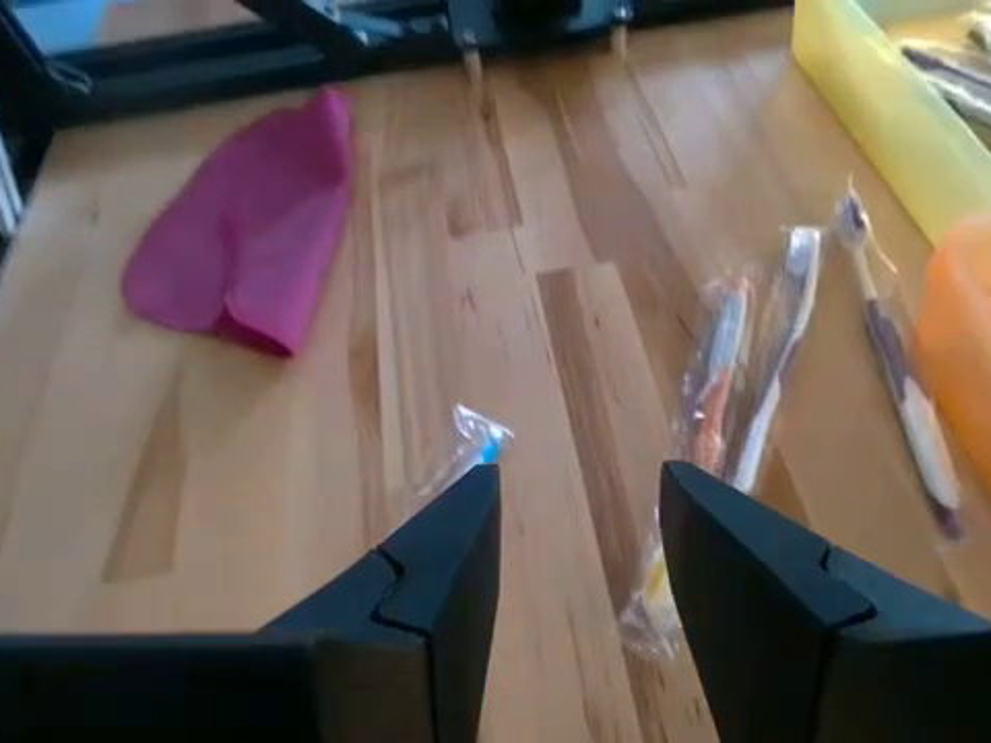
Operator: If the hand sits mid-frame, which side of it, left or right, has more room to spare because of the yellow plastic bin @ <952, 182>?
(1) left
(2) right
Robot: (1) left
Operator: If a printed copy of the photo were rotated by 180 degrees twice, where would the magenta cloth @ <228, 267> be, left or right?
(1) right
(2) left
Robot: (2) left
Operator: If the yellow plastic bin @ <952, 182> were pushed a little toward the right edge of the frame, would it get farther from the centre?
(1) yes
(2) no
Robot: (1) yes
